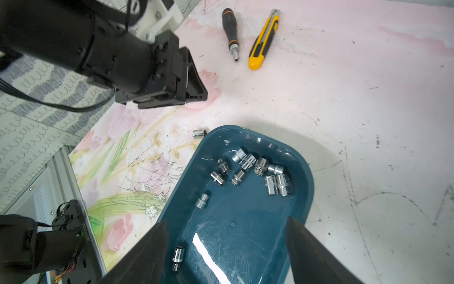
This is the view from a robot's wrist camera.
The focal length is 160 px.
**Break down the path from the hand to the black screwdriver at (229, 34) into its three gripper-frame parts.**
It needs 0.9 centimeters to the right, 12.7 centimeters up and 38.6 centimeters forward.

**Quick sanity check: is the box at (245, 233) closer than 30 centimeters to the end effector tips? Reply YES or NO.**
YES.

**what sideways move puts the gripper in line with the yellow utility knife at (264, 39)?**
Probably 8.4 centimeters to the right.

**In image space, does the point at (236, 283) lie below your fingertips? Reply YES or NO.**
YES.

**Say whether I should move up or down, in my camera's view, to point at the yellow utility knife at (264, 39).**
Direction: up.

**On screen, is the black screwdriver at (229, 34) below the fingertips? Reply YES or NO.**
NO.

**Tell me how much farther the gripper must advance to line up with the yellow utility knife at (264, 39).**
Around 34.6 centimeters to go.

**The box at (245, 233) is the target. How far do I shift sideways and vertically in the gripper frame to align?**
To center the box at (245, 233) on the tool axis, the gripper moves 3.1 centimeters to the right and 13.9 centimeters down.

